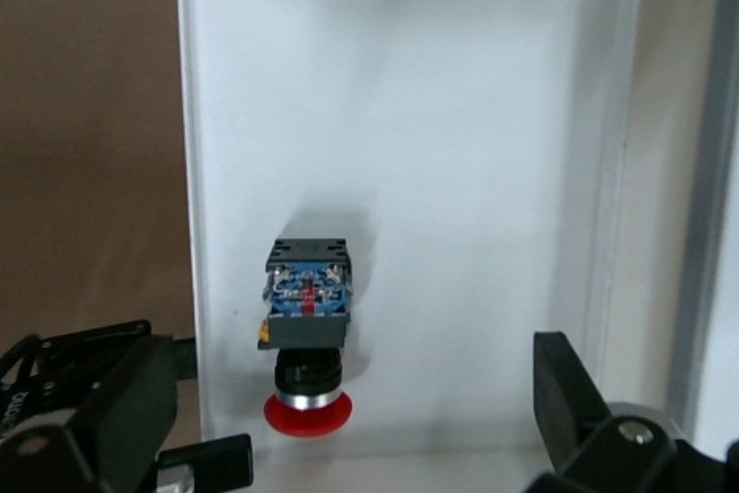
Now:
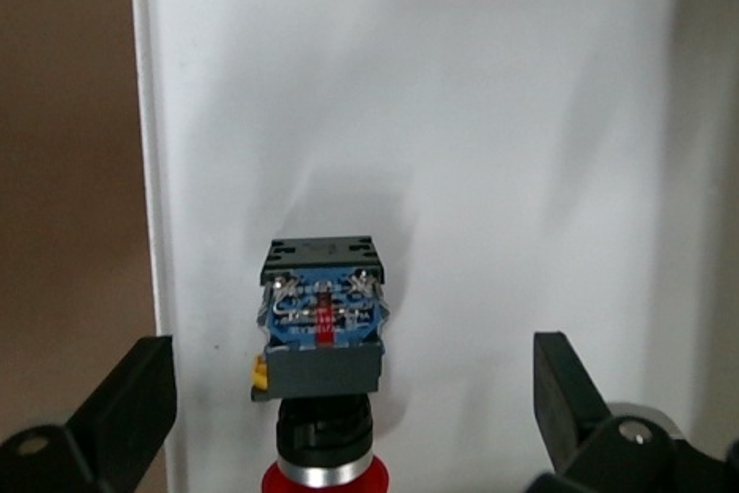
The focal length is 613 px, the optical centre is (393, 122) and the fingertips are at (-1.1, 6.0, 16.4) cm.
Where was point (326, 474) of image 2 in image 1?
[307, 400]
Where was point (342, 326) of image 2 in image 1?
[319, 302]
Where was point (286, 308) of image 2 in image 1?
[282, 289]
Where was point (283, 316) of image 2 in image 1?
[280, 294]
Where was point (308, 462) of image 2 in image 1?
[295, 391]
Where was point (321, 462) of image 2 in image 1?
[304, 392]
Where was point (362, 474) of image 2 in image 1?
[333, 402]
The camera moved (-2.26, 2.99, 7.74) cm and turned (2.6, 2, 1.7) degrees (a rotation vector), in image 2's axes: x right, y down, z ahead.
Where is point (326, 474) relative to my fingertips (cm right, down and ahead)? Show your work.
Match in image 1: (307, 400)
Lens distortion: small
With the camera's turn undone = (307, 400) rotated by (-2.6, -2, -1.7) degrees = (292, 439)
Parallax in y = 439 - 474 = -35 px
Pixels from centre = 439 - 122 = 317 px
Depth = (focal length × move down - pixels from centre × move ahead) / parallax = (613 × 2.99 - 317 × 7.74) / (-35) = (1832.87 - 2453.58) / (-35) = -620.71 / (-35) = 17.7 cm
Right of the camera ≈ -2.0 cm
Down from the camera ≈ 10.3 cm
Offset = (right, down, depth) - fingertips = (-2.0, 10.3, 17.7) - (-1.1, 6.0, 16.4) = (-0.9, 4.3, 1.3) cm
Is that point where the fingertips would close? no
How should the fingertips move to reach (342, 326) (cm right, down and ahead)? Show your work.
Match in image 1: (319, 302)
Lens distortion: small
With the camera's turn undone = (319, 302) rotated by (-2.6, -2, -1.7) degrees = (302, 336)
Parallax in x = 302 - 342 = -40 px
Pixels from centre = 302 - 393 = -91 px
Depth = (focal length × move right - pixels from centre × move ahead) / parallax = (613 × (-2.26) - (-91) × 7.74) / (-40) = (-1385.38 - (-704.34)) / (-40) = -681.04 / (-40) = 17.0 cm
Right of the camera = (x - centre x) × depth / focal length = (342 - 393) × 17.0 / 613 = -1.4 cm
Down from the camera = (y - centre y) × depth / focal length = (326 - 122) × 17.0 / 613 = 5.7 cm
Offset = (right, down, depth) - fingertips = (-1.4, 5.7, 17.0) - (-1.1, 6.0, 16.4) = (-0.3, -0.3, 0.6) cm
Is that point where the fingertips would close? maybe
